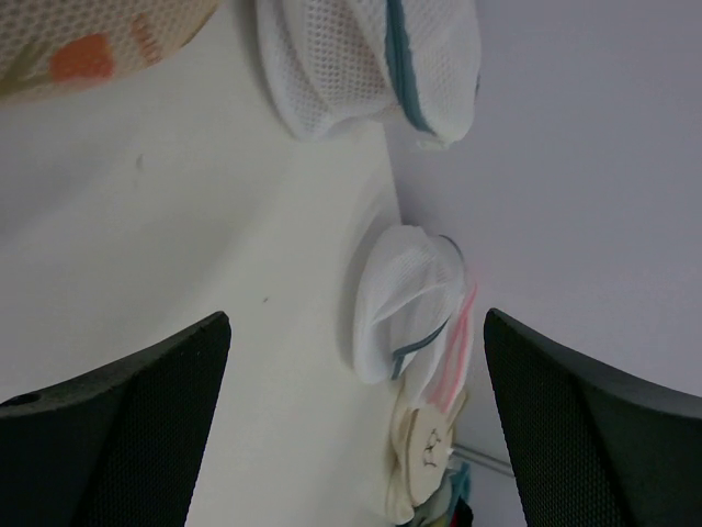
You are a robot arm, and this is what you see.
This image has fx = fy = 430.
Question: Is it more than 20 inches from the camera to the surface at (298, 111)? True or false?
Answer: false

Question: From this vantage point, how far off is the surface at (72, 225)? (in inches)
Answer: approximately 6.8 inches

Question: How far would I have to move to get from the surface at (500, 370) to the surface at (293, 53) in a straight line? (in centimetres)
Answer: approximately 19.8 centimetres

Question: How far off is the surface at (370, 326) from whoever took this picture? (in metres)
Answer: approximately 0.393 metres

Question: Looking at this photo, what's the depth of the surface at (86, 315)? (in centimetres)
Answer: approximately 18.4 centimetres

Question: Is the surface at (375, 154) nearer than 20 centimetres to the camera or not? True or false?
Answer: false

